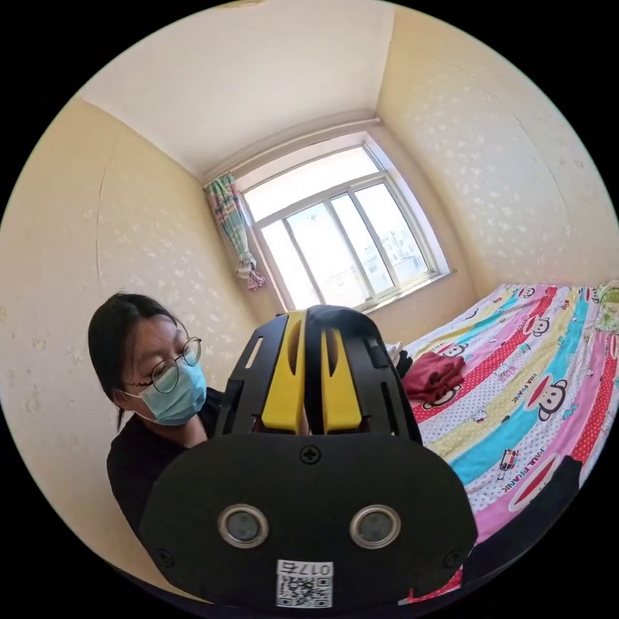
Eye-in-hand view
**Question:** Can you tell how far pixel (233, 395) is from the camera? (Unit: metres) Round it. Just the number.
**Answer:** 0.07

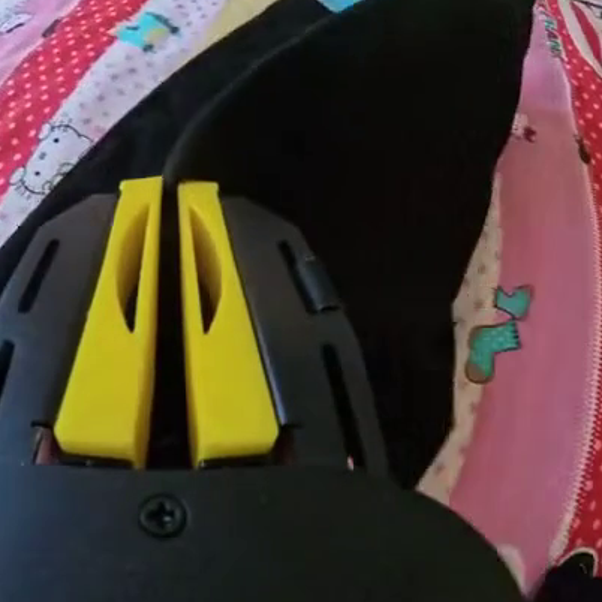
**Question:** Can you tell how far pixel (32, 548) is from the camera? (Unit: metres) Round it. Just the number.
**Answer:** 0.04

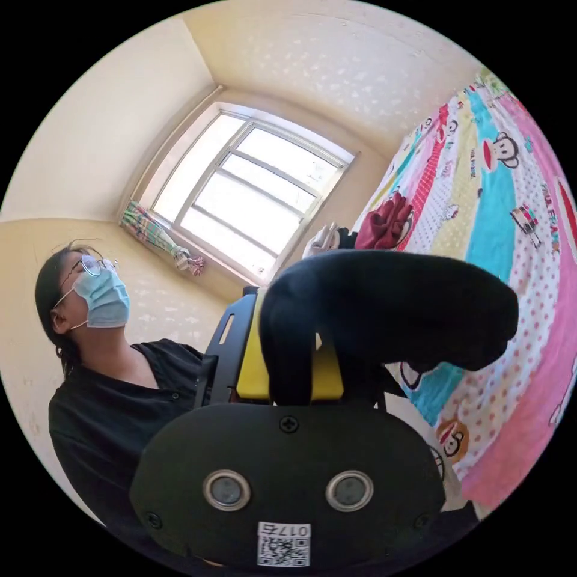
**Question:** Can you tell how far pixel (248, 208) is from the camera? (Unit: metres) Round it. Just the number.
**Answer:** 2.03

